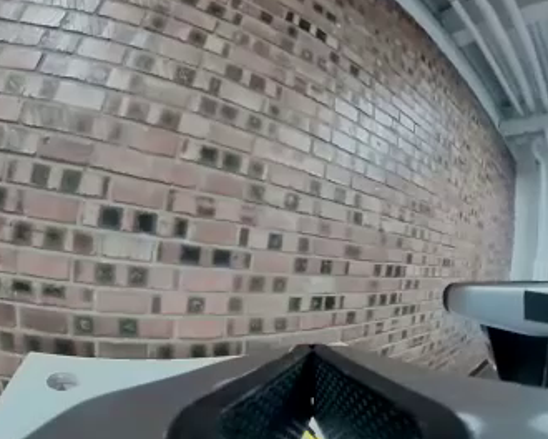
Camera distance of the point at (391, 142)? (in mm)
Roughly 937 millimetres from the viewpoint.
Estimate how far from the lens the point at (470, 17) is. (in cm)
Close to 113.6 centimetres.
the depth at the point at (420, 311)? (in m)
It's about 1.076 metres away.
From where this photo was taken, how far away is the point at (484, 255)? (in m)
1.539 metres, roughly.
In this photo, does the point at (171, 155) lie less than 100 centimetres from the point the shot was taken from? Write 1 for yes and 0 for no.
1
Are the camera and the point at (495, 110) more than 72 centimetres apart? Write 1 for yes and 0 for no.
1
